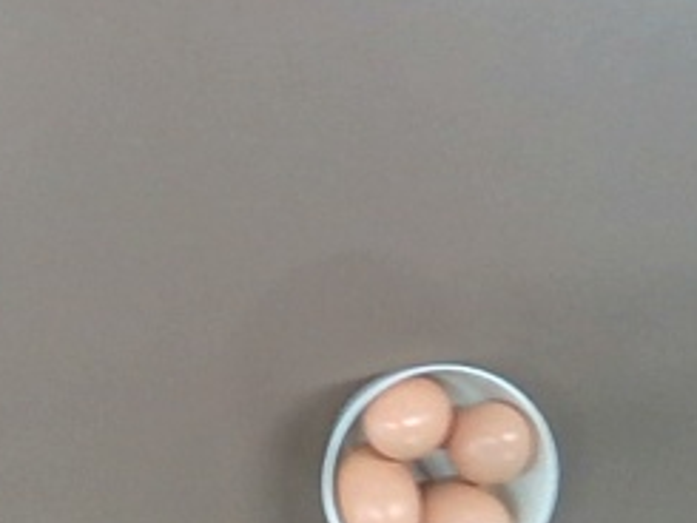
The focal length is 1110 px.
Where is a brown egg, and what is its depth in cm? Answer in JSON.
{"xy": [376, 493], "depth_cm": 54.6}
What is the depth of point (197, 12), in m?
0.574
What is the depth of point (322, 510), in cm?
59.0
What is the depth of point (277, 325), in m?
0.584
